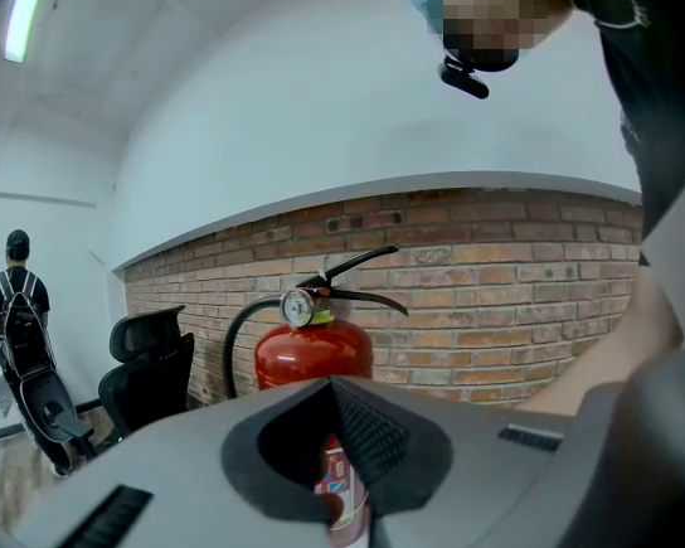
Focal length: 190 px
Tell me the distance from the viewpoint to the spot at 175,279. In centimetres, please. Roughly 88.3 cm from the viewpoint.
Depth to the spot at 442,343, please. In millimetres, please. Close to 492 mm.
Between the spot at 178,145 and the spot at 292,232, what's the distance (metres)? roughly 0.829 m
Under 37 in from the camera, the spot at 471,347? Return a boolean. true
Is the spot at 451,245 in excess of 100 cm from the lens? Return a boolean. false
